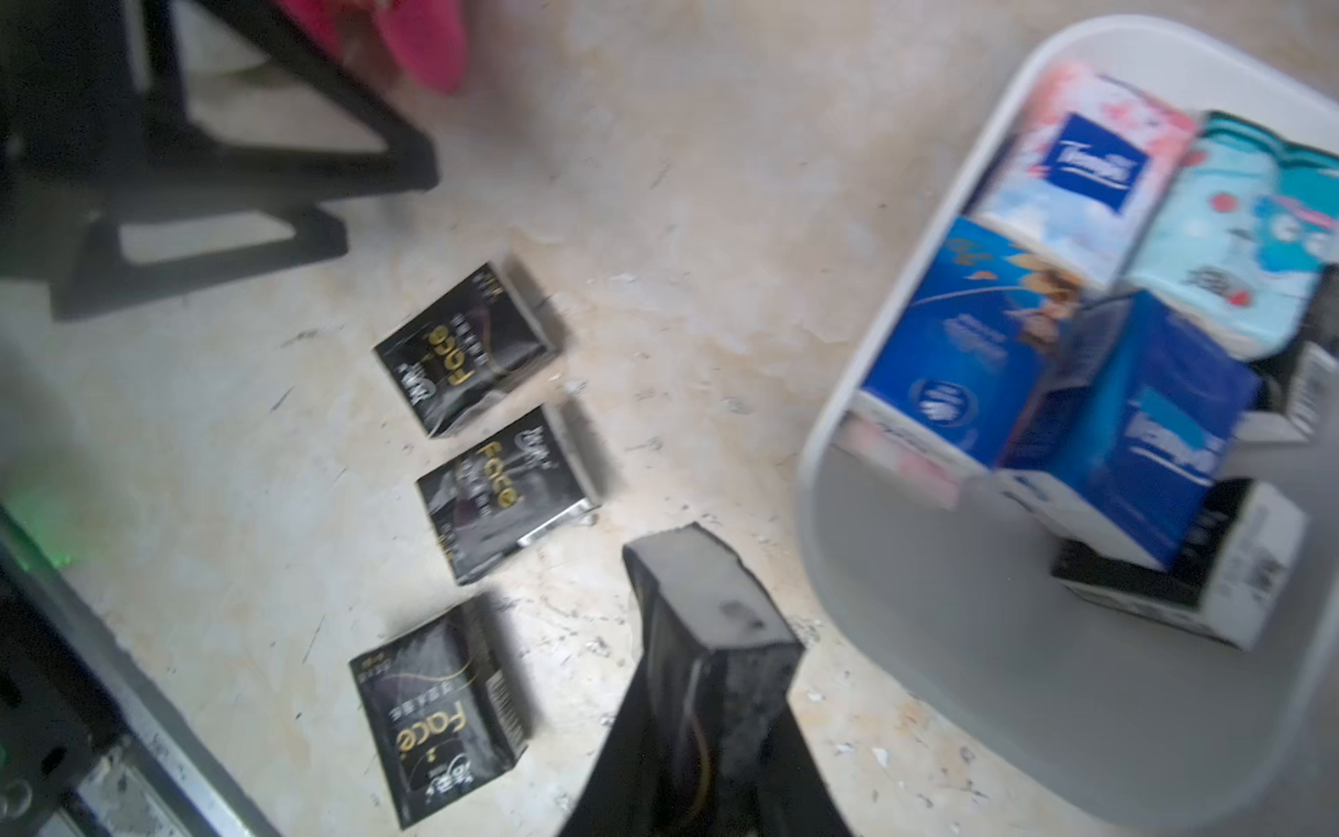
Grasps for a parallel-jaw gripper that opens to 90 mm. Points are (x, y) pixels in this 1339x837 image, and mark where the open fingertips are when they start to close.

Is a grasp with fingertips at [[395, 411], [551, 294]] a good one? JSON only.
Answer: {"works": true}

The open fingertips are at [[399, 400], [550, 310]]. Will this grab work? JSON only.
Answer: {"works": true}

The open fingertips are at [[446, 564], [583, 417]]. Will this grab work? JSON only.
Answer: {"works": true}

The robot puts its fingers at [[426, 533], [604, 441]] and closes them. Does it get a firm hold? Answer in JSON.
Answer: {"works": true}

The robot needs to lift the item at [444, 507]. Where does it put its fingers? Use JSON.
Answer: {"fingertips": [[498, 423], [546, 558]]}

